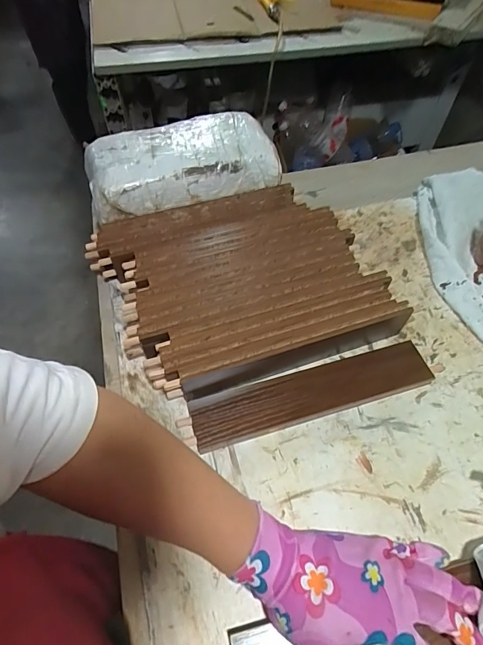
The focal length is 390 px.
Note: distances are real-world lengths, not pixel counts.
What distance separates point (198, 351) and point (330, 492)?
18.2 cm

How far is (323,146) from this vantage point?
135.7cm

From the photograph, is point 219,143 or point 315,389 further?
point 219,143

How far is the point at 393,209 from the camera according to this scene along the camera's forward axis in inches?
23.07

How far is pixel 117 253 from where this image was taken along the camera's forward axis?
462mm

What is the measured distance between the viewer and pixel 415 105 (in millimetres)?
1559

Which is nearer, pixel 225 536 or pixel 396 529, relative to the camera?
pixel 225 536

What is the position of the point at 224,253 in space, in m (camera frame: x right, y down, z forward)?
(-0.020, -0.083, 0.463)

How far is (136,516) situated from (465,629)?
0.245m

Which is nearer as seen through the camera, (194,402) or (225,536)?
(225,536)

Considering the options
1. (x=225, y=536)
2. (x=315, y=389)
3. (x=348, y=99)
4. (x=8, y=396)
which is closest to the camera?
(x=8, y=396)

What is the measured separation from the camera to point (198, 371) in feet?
1.228

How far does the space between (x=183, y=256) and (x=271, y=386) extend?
18.5cm

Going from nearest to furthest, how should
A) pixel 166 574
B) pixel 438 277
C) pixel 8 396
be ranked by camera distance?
pixel 8 396 < pixel 166 574 < pixel 438 277

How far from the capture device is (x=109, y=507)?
25.1cm

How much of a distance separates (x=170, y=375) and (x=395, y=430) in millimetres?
234

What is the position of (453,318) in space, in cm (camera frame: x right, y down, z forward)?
(25.9, -0.5, 47.2)

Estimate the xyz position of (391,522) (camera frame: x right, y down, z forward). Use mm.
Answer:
(134, 179, 346)

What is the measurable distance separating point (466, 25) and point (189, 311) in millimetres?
1183

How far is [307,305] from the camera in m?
0.415

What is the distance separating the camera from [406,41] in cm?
104.2

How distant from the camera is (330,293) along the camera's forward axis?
42.5 centimetres

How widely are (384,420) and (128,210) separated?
38.6 cm
